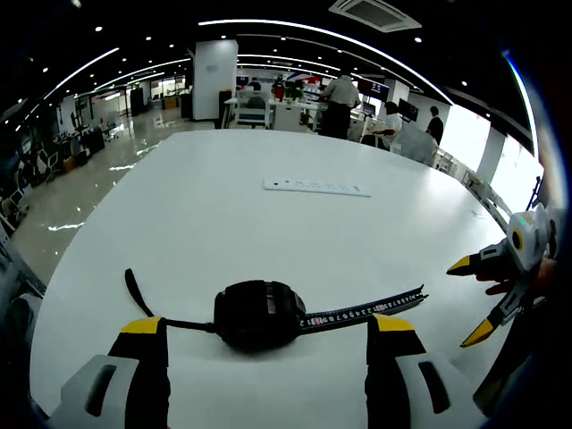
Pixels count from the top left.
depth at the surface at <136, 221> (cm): 30.7
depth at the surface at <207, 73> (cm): 355.4
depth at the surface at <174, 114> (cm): 441.3
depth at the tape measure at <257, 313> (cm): 14.5
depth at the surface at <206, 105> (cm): 409.5
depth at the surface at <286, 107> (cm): 289.3
